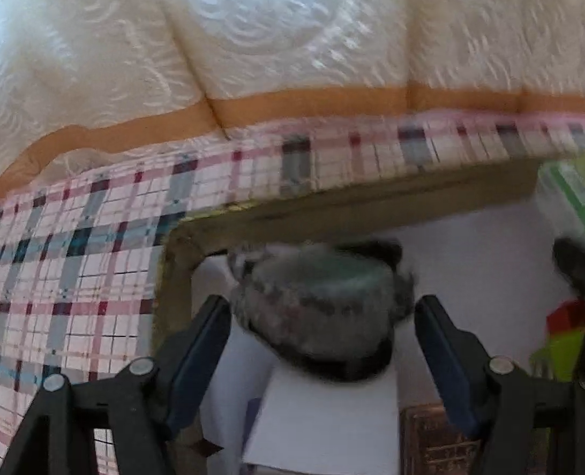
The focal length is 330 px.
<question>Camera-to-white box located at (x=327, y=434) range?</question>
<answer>8.2 centimeters</answer>
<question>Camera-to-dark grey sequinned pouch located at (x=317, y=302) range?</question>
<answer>9.4 centimeters</answer>
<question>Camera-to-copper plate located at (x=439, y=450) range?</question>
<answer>9.9 centimeters</answer>
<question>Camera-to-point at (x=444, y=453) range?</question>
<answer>9.7 centimeters</answer>
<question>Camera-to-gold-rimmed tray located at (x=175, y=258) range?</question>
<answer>14.2 centimeters</answer>
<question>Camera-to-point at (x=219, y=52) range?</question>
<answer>18.6 centimeters</answer>
